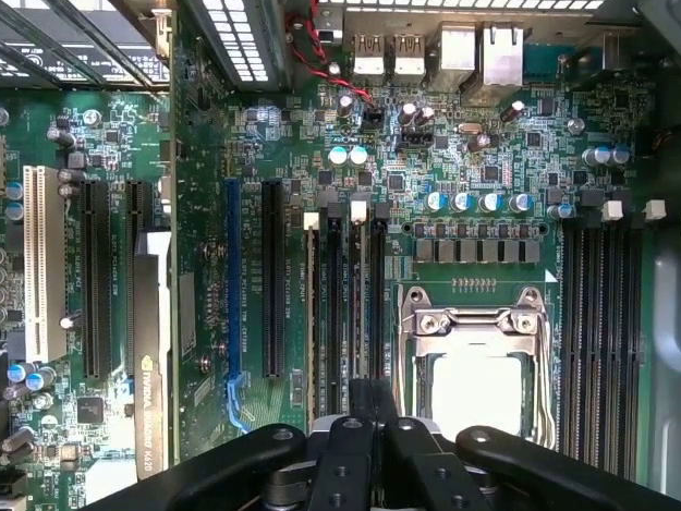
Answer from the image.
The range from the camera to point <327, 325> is 20.1 cm.
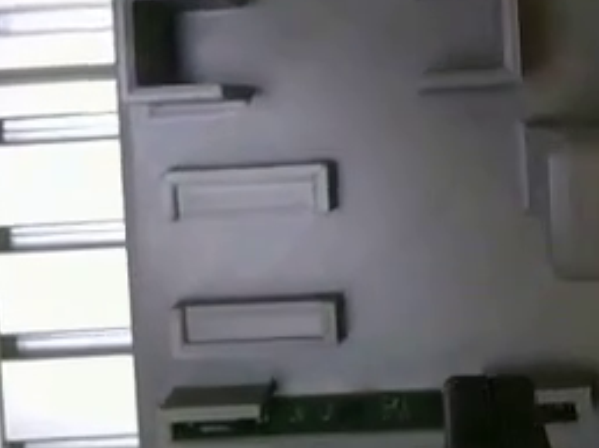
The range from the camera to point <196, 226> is 33.3 cm.
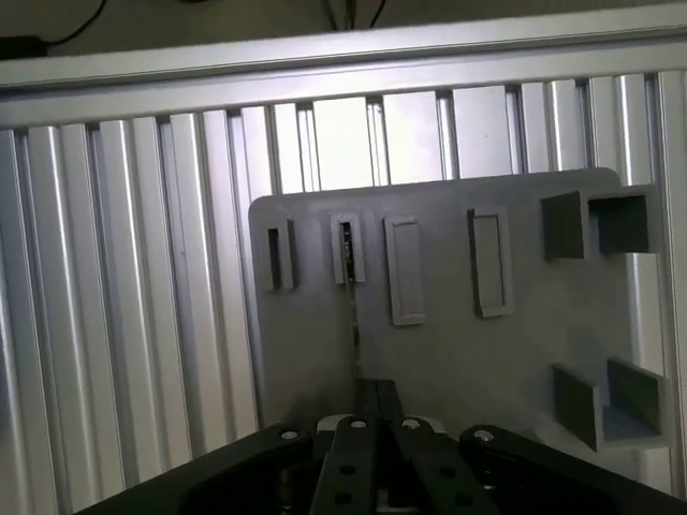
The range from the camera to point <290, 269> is 21.0 cm.
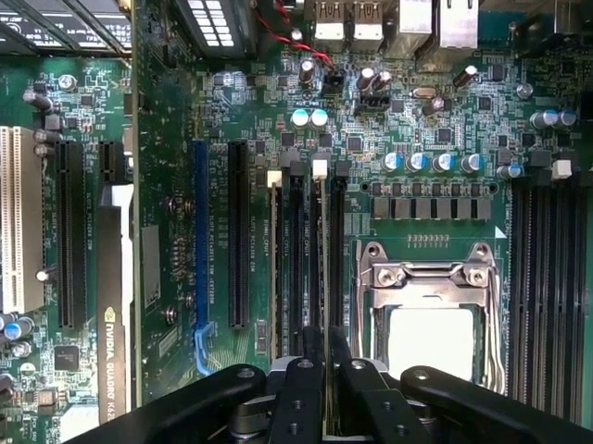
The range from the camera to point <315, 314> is 18.2 cm.
